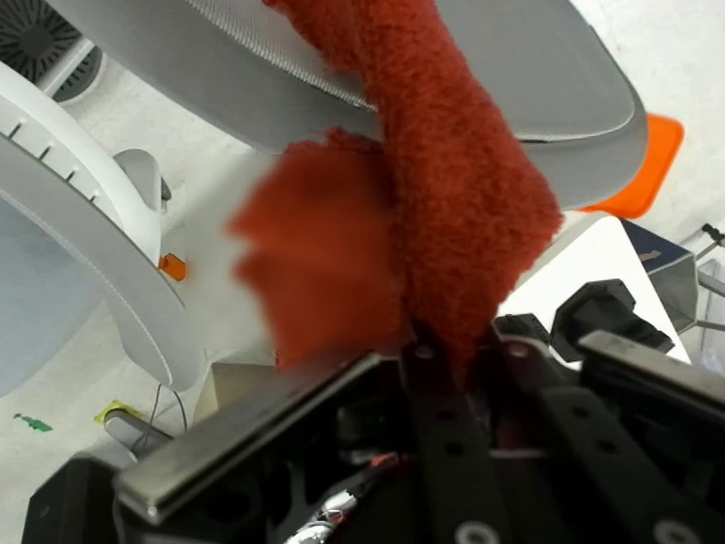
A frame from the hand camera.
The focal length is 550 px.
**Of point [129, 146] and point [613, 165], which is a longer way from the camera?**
point [129, 146]

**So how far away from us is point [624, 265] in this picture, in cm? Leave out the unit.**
85.5

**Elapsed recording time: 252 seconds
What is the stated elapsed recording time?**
The stated elapsed recording time is 252 seconds.

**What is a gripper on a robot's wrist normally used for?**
Grasping and holding objects

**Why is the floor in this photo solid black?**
The floor is not black; it is a pale, whitish colour.

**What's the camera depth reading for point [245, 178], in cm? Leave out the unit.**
125.3

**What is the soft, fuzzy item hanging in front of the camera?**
A cloth

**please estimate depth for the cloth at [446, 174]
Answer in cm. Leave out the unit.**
14.7

